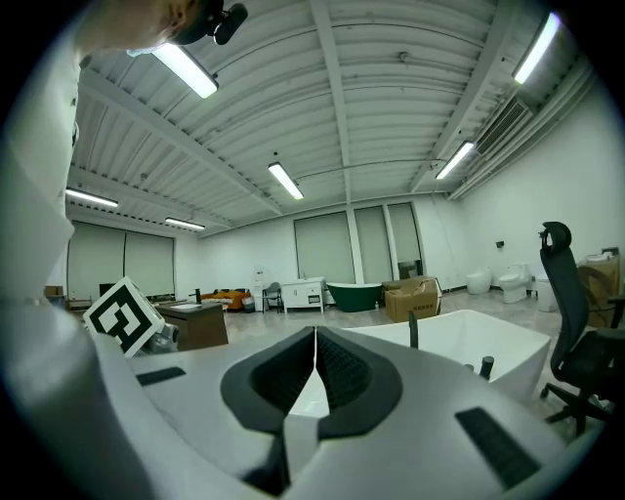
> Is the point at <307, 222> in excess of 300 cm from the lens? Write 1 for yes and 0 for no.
1
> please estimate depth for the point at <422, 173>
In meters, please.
2.618 m.
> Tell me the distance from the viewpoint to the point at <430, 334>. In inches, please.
32.0 in.
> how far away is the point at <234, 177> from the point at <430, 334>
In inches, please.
131.0 in.
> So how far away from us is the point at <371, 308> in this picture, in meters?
3.060 m.
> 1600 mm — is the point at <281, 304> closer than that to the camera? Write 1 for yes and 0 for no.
0
